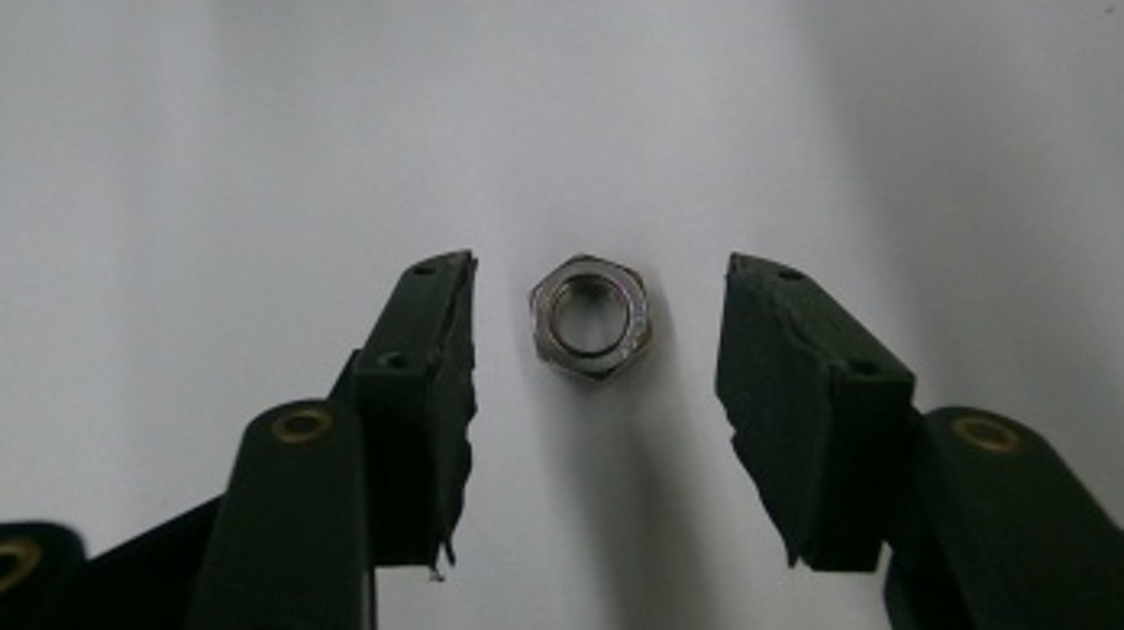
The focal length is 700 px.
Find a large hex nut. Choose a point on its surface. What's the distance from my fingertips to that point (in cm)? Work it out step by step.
Where the fingertips would meet: pixel (583, 309), depth ≈ 11.2 cm
Large hex nut: pixel (589, 273), depth ≈ 13.4 cm
Forward = object depth − fingertip depth = 13.4 − 11.2 = 2.2 cm
Right of the fingertips ≈ 0.3 cm
Down from the fingertips ≈ -0.5 cm
Total distance = √(forward² + right² + down²) = √(2.2² + 0.3² + (-0.5)²) = 2.3 cm
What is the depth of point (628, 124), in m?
0.15
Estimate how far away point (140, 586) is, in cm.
6.2
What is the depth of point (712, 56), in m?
0.15
